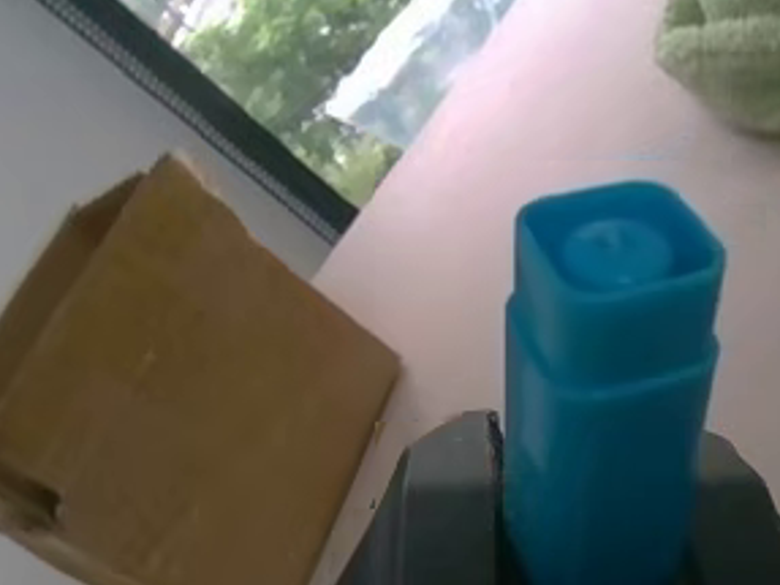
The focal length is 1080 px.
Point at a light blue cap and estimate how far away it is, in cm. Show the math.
Position in the image: (607, 393)
Edge pixels: (507, 422), (700, 435)
Span in pixels = √((700 − 507)² + (435 − 422)²) = 193 px
True span ≈ 1.1 cm
Depth = focal length × true span ÷ span in pixels = 1080 × 1.1 ÷ 193 = 6.2 cm
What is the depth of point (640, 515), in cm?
6.3
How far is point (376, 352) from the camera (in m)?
0.445
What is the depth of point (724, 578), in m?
0.066
